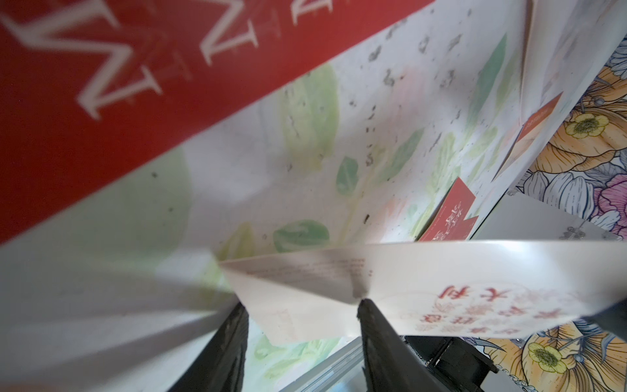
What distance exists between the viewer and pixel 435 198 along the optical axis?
188 mm

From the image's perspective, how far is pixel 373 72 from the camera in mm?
75

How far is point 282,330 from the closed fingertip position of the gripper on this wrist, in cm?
2.7

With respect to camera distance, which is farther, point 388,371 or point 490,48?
point 490,48

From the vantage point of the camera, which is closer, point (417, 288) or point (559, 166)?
point (417, 288)

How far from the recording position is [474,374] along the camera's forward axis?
14.55 inches

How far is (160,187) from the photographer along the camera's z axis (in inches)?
2.03

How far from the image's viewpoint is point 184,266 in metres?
0.066

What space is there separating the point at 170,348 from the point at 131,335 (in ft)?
0.061

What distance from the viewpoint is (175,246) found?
0.200 feet

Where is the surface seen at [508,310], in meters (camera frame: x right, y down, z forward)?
(0.107, 0.060, 0.116)

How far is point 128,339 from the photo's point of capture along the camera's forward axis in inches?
2.62

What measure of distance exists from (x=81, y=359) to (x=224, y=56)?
84 mm

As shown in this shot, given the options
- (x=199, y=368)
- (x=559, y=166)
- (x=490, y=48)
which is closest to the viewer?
(x=199, y=368)

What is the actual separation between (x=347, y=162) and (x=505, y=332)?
0.494 ft

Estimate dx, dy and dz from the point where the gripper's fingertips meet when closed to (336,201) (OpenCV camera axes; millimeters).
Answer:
(13, -46, 3)

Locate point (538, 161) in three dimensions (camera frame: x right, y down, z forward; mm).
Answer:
(615, -71, 583)

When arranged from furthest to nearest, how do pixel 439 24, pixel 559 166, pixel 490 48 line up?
1. pixel 559 166
2. pixel 490 48
3. pixel 439 24

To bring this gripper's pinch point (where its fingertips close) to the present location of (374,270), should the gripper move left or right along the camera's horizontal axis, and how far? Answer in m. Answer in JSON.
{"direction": "right", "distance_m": 0.026}

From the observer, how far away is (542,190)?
1.883 ft

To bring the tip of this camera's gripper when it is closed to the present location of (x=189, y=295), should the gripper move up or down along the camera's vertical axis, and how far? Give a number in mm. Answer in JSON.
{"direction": "up", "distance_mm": 17}

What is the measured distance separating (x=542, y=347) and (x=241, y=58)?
0.879 meters

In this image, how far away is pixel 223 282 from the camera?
80 mm

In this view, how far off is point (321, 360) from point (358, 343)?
9.0cm

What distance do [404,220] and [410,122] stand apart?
8.5cm

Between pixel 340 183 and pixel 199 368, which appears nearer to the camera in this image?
pixel 199 368

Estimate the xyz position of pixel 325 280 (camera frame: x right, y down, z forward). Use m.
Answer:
(0.008, 0.034, 0.088)
